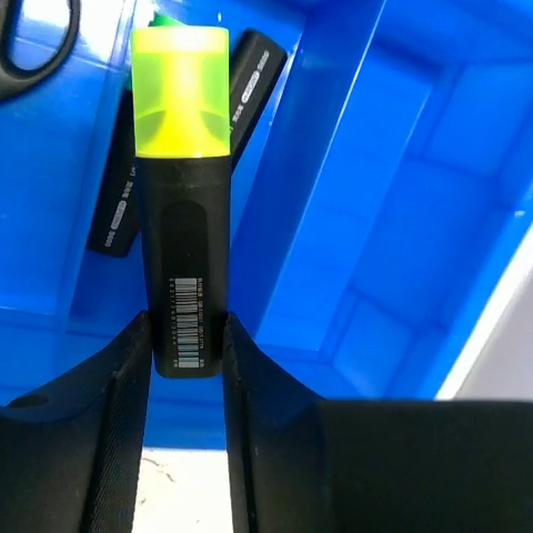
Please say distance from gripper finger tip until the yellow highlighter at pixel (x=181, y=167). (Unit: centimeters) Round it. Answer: The fingertips are 6 centimeters from the yellow highlighter at pixel (x=181, y=167).
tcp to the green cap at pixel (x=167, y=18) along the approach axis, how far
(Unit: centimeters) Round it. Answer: That'd be 11 centimeters.
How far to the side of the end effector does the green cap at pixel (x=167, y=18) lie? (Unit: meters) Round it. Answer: About 0.01 meters to the left.
